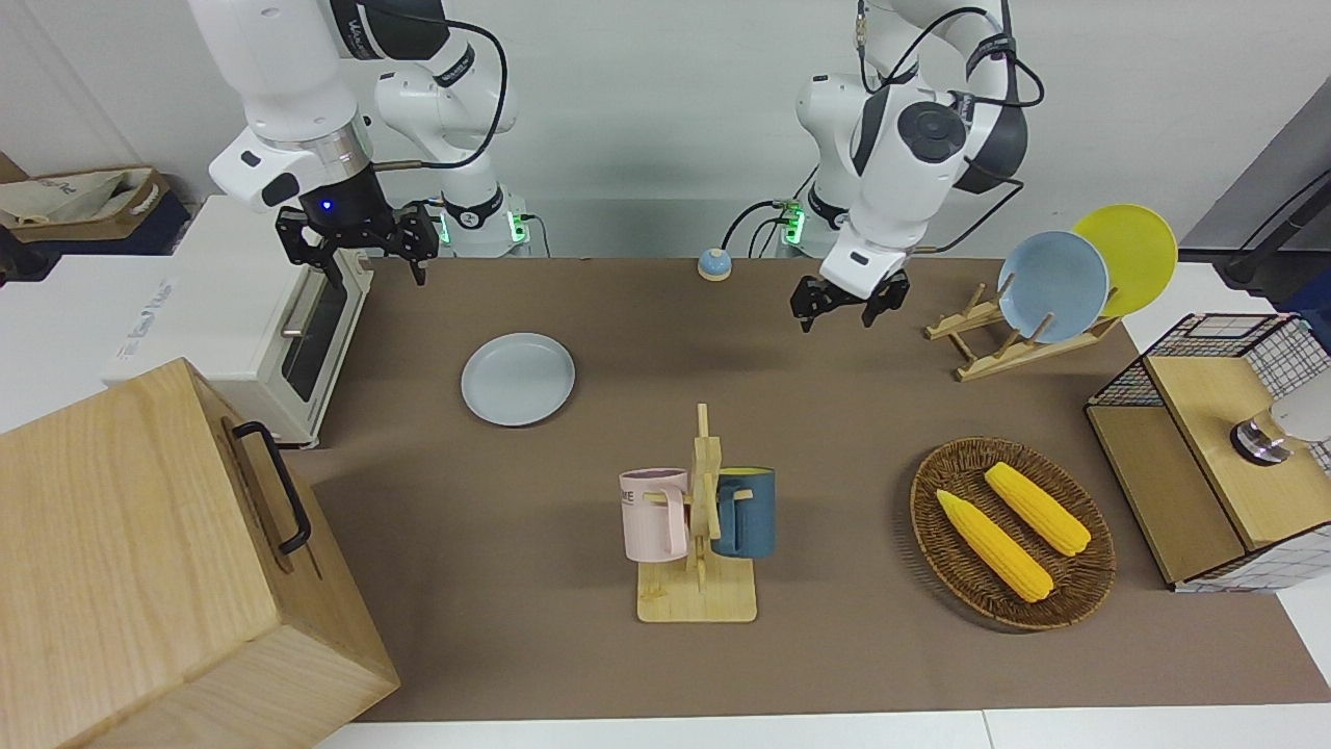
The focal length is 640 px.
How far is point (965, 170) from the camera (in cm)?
70.5
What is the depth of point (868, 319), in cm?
90.6
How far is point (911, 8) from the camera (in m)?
0.78
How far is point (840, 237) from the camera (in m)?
0.74
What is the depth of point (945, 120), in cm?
62.3
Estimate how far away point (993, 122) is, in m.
0.68
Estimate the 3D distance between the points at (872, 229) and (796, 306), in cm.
18.2
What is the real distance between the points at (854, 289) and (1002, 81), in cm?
28.2
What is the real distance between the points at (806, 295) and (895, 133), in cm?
24.3
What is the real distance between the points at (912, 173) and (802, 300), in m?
0.24
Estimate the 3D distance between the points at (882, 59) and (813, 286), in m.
0.51
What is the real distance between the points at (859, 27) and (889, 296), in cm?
50.6
